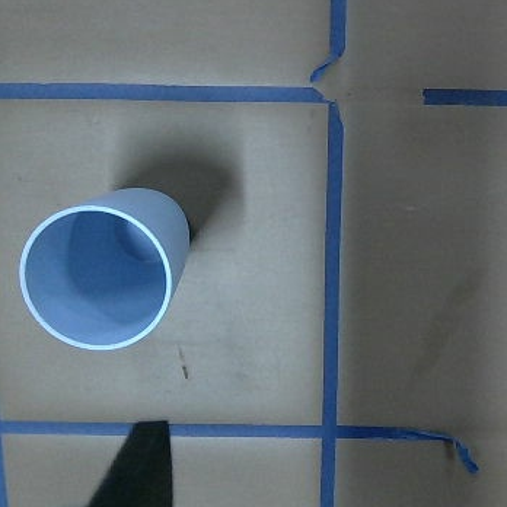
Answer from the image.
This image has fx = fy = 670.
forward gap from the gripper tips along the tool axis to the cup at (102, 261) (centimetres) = 27.2
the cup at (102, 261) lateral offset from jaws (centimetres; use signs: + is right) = -15.8
